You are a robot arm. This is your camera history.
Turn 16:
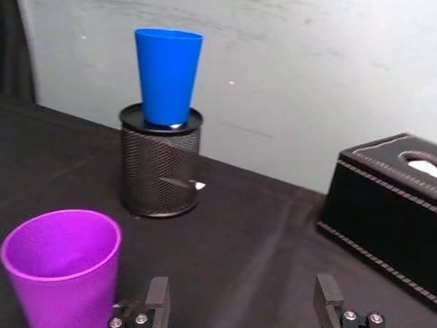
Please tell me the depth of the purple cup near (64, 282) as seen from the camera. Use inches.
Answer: 6.8 inches.
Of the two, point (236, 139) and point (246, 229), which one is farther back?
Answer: Point (236, 139).
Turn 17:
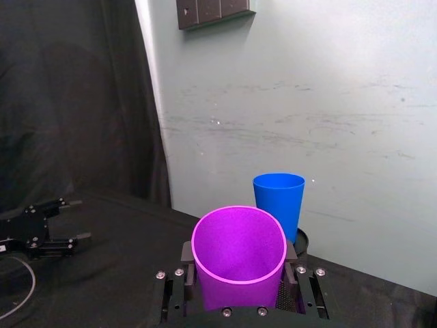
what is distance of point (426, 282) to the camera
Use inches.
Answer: 23.7 inches.
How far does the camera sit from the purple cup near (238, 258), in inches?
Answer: 7.0 inches.
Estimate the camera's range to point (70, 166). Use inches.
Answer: 33.3 inches.
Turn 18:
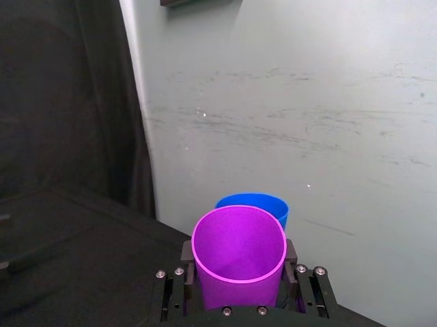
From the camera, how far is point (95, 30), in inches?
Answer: 31.4 inches.
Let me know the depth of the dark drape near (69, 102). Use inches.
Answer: 30.7 inches.
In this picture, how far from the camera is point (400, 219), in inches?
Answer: 20.2 inches.
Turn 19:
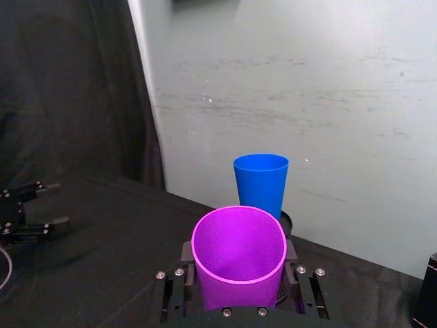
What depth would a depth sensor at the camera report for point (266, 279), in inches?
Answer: 5.0 inches.
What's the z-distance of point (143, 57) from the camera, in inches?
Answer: 38.4 inches.
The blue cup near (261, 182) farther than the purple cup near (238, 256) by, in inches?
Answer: 4.3 inches.
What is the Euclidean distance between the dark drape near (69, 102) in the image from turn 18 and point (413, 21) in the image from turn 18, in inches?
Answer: 32.6 inches.
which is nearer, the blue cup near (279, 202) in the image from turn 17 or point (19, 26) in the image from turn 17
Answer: The blue cup near (279, 202) in the image from turn 17.
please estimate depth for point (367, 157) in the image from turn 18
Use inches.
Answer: 20.5 inches.
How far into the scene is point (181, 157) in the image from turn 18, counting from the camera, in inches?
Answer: 35.4 inches.
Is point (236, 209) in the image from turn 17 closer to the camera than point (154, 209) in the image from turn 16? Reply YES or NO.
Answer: YES.
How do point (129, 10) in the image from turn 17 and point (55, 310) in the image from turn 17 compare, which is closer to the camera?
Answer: Point (55, 310) in the image from turn 17.
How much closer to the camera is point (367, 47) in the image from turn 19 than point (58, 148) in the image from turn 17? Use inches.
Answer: 11.1 inches.
